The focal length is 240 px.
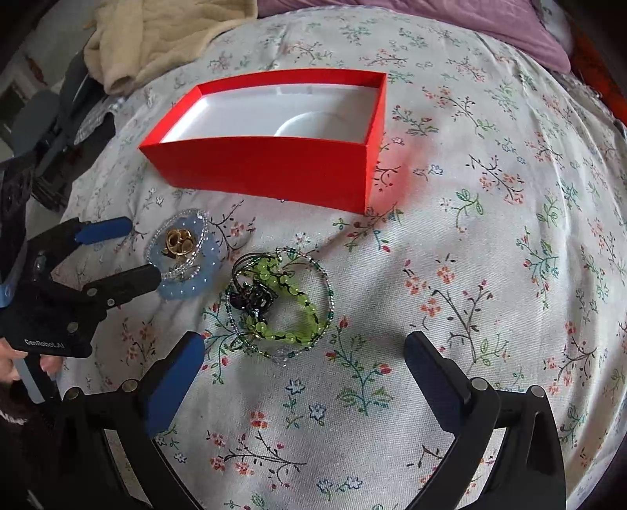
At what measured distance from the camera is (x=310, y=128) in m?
0.15

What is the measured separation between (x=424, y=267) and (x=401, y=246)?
19 millimetres

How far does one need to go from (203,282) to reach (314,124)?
13.6 cm

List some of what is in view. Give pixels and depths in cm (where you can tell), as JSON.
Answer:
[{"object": "blue bracelet", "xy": [183, 283]}, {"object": "beige blanket", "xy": [164, 39]}, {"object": "bedspread", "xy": [489, 255], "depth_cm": 12.3}, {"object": "purple pillow", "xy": [489, 23]}]

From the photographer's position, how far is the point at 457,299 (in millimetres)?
121

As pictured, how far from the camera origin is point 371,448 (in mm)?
100

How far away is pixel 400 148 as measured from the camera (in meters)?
0.17

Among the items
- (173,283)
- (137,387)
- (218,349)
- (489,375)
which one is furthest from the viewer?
(173,283)

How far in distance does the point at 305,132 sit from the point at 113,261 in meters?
0.22

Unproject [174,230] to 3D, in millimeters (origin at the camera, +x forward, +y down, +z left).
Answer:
(170, -28, 105)

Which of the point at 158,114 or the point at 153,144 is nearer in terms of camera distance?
the point at 153,144

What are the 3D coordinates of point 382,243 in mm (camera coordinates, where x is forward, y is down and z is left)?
(140, -13, -45)

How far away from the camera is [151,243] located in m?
0.18

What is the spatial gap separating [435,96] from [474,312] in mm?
219

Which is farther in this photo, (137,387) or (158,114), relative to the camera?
(158,114)

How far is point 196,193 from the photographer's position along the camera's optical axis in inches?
7.59

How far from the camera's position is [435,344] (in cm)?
11.6

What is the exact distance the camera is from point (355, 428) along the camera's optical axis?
4.23 inches
